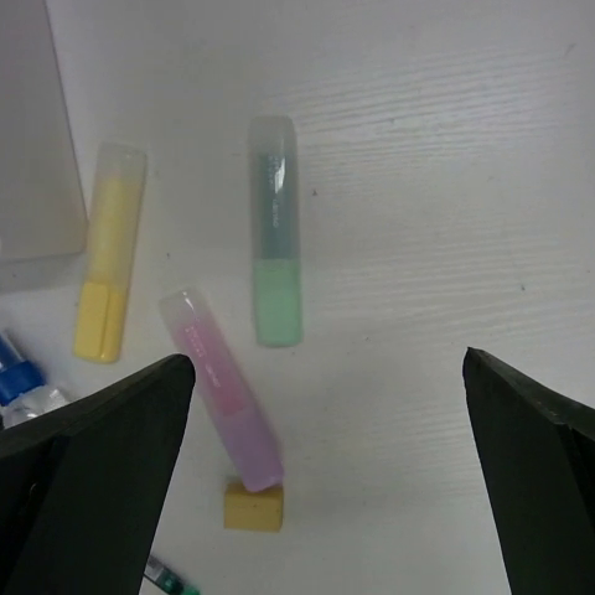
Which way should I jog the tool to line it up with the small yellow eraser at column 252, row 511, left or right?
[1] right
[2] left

[2]

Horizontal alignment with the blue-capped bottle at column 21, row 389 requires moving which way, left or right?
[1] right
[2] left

[2]

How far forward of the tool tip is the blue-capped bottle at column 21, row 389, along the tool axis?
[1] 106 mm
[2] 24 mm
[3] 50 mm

[3]

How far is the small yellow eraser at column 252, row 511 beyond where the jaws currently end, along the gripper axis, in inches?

0.2 in.

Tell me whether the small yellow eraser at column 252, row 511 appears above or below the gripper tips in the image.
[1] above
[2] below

[2]

